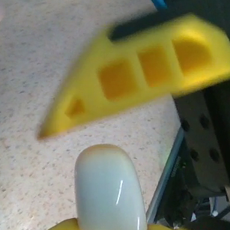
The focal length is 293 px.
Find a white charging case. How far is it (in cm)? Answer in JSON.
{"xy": [109, 210], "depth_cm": 7.9}
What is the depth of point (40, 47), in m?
0.32
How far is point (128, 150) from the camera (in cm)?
38.9
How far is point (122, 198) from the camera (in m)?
0.08
